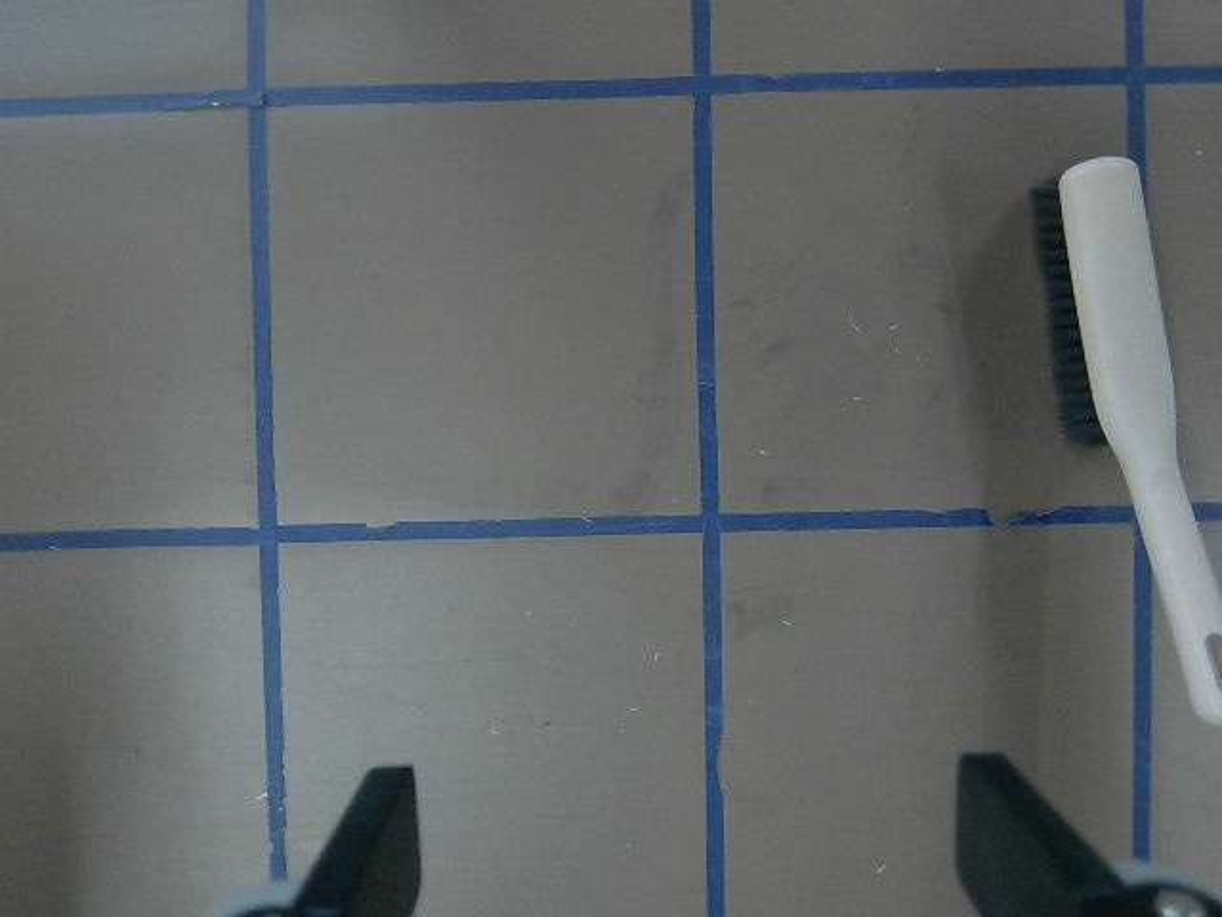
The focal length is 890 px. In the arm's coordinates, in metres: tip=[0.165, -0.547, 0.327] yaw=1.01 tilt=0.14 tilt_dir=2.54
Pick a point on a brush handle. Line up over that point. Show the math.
Brush handle: pixel (1100, 190)
Going straight down, the gripper lands at: (641, 587)
Offset right in the image ~ 0.226 m
Offset up in the image ~ 0.191 m
Image right, in the arm's axes = (cos(yaw), sin(yaw)) = (cos(1.01), sin(1.01)) = (0.532, 0.847)
Image up, in the arm's axes = (-sin(yaw), cos(yaw)) = (-0.847, 0.532)
Move = offset right * image right + offset up * image up = 0.226 * (0.532, 0.847) + 0.191 * (-0.847, 0.532) = (-0.042, 0.293) m
Goal = tip + move = (0.165, -0.547) + (-0.042, 0.293) = (0.123, -0.254) m
Distance to move = sqrt((-0.042)**2 + 0.293**2) = 0.296 m
Lined up before moving (within 0.02 m)? 0.296 >= 0.02, so no
